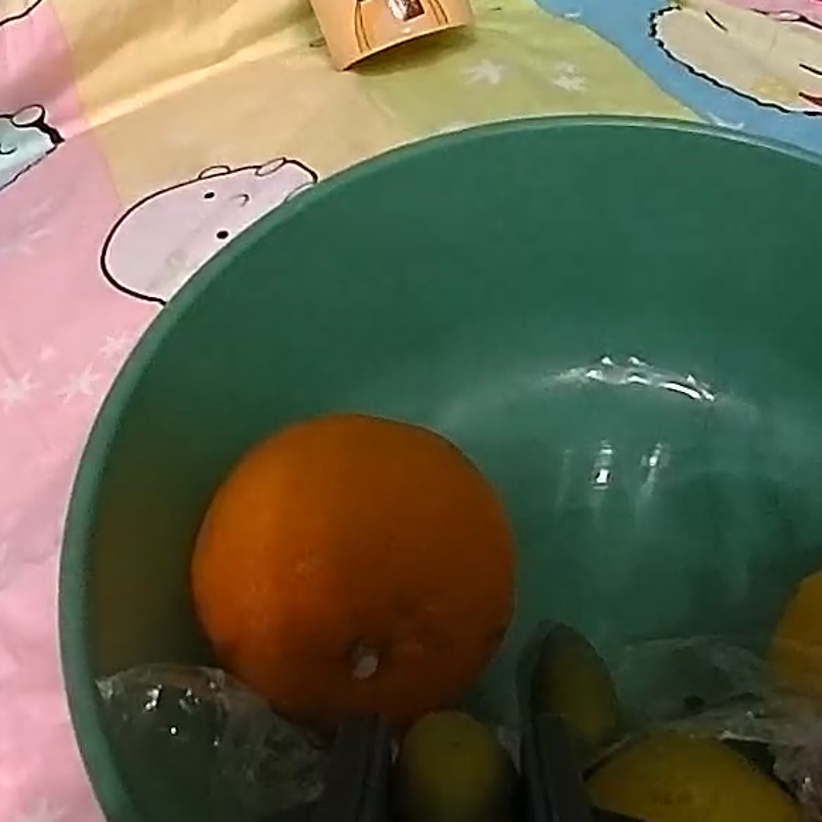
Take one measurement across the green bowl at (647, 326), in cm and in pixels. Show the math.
Physical span ≈ 12.5 cm
Edges: (481, 129), (631, 641)
Span in the image = √((631 - 481)² + (641 - 129)²) = 534 px
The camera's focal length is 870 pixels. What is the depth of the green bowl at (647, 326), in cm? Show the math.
Depth = focal length × physical span / span in the image = 870 × 12.5 / 534 = 20.4 cm
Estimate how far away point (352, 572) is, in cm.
15.3
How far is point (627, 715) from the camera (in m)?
0.181
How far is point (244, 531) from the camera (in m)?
0.154
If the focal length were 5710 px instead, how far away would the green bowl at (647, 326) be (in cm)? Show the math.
Depth = focal length × physical span / span in the image = 5710 × 12.5 / 534 = 133.7 cm
